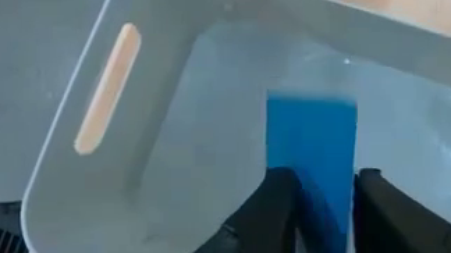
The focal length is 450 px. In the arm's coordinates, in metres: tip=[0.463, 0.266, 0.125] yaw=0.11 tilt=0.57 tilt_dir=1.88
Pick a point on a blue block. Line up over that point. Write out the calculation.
Blue block: pixel (312, 141)
Spot straight below the gripper: (325, 188)
Gap right in the image ≈ -0.002 m
Gap up in the image ≈ 0.010 m
Image right, in the arm's axes = (cos(yaw), sin(yaw)) = (cos(0.11), sin(0.11)) = (0.994, 0.110)
Image up, in the arm's axes = (-sin(yaw), cos(yaw)) = (-0.110, 0.994)
Move = gap right × image right + gap up × image up = -0.002 × (0.994, 0.110) + 0.010 × (-0.110, 0.994) = (-0.003, 0.010) m
Goal = tip + move = (0.463, 0.266) + (-0.003, 0.010) = (0.460, 0.276) m
Distance to move = √((-0.003)² + 0.010²) = 0.010 m
Lined up before moving (within 0.02 m)? 0.010 < 0.02, so yes
